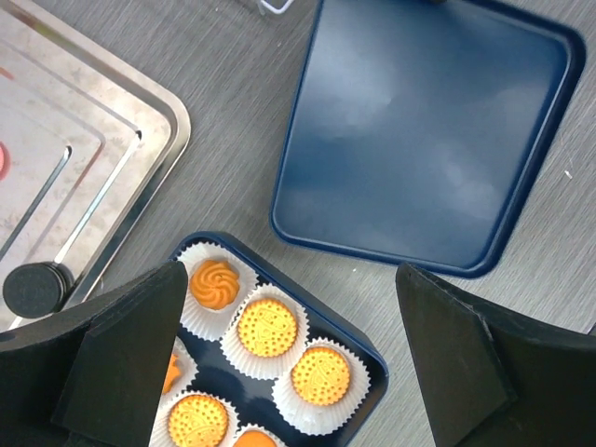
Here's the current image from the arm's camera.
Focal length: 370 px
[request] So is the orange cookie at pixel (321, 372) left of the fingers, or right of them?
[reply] I'm going with right.
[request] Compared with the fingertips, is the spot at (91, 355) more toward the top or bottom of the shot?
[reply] The spot at (91, 355) is nearer the bottom of the shot than the fingertips.
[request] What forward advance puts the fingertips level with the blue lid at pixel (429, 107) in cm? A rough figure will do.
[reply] It's 16 centimetres.
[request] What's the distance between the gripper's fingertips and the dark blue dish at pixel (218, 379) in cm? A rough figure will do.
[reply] That's about 20 centimetres.
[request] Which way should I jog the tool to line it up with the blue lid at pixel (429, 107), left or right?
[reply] It's right for the blue lid at pixel (429, 107).
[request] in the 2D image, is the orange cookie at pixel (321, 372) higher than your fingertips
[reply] No.
